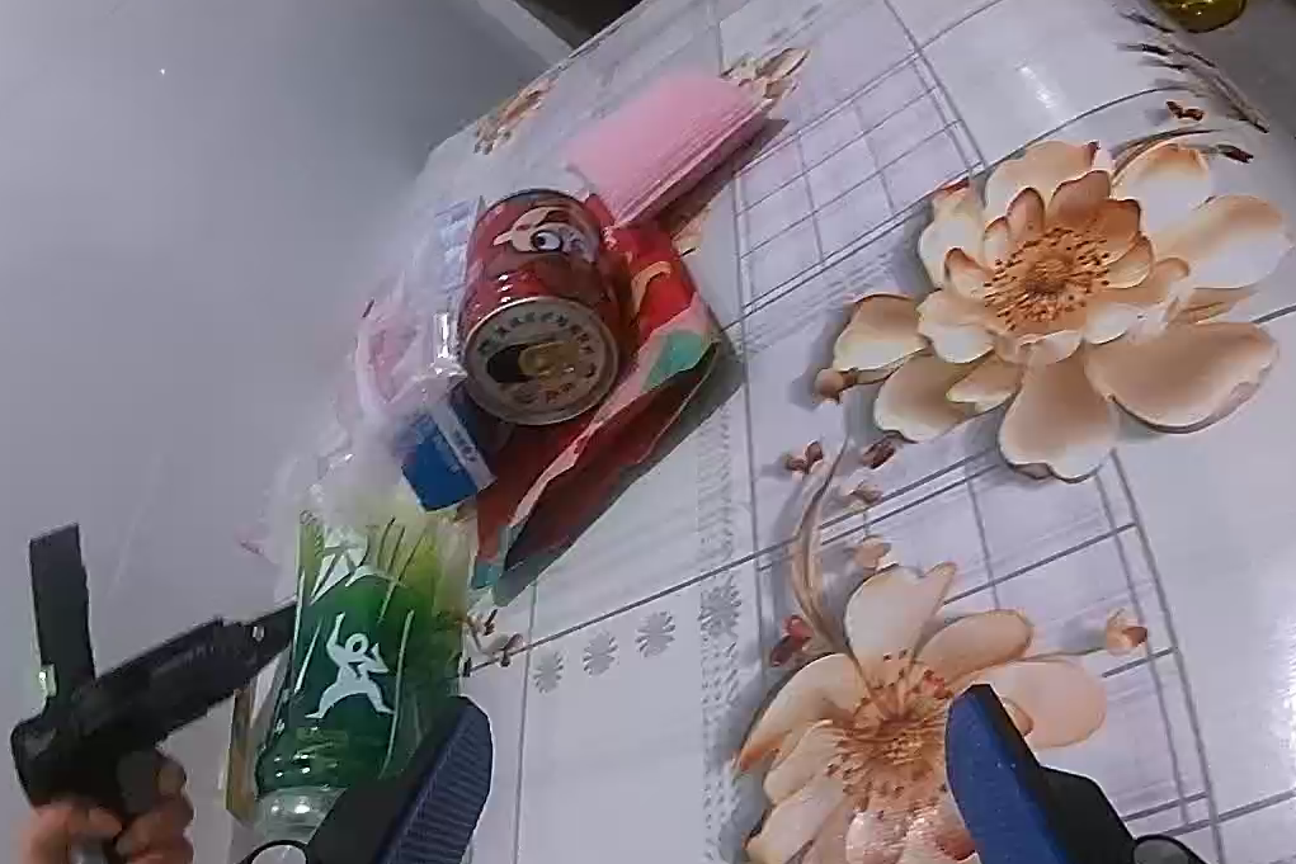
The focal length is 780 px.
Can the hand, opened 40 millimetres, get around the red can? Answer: no
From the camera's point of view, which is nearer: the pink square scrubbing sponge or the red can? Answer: the red can
